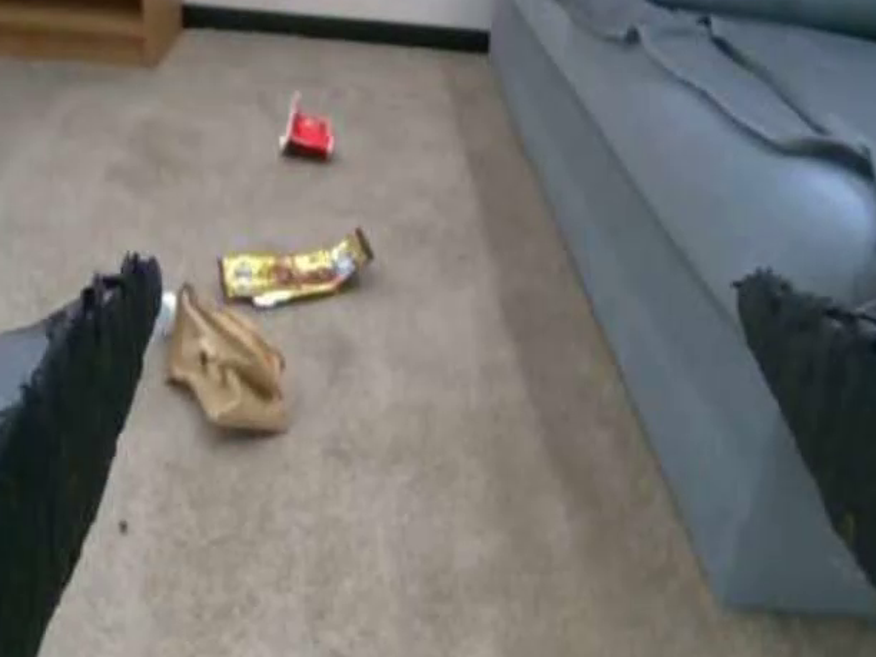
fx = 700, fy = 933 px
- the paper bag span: 165 mm.
